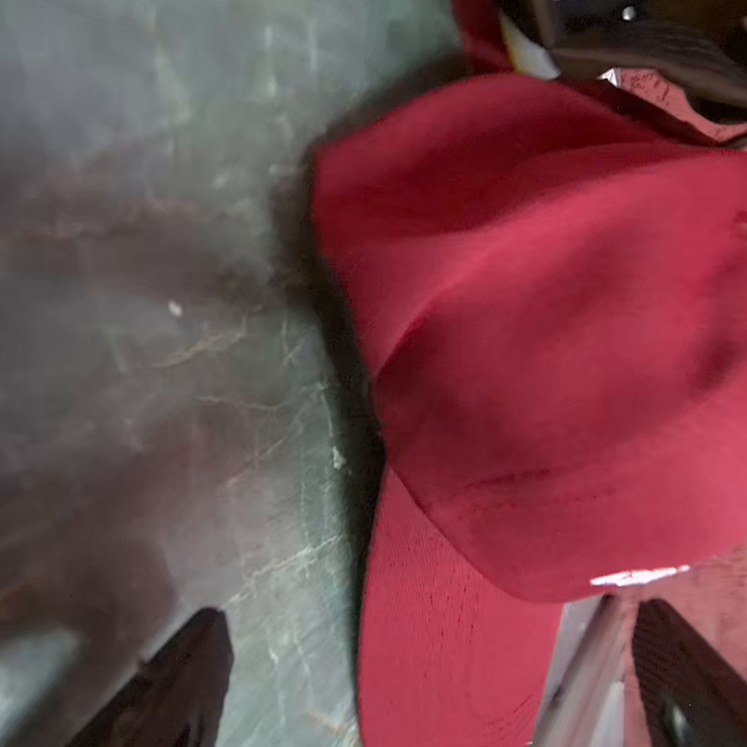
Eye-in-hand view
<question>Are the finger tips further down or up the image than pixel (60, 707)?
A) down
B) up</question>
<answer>B</answer>
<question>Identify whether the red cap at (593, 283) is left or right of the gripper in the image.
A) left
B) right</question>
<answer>B</answer>
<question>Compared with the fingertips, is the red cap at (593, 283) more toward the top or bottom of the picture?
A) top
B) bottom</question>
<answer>A</answer>
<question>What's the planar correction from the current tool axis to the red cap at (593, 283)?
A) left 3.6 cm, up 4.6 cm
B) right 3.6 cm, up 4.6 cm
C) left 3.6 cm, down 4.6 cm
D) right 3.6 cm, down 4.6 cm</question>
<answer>B</answer>
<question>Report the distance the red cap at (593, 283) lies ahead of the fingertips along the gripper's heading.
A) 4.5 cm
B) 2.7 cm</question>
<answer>A</answer>
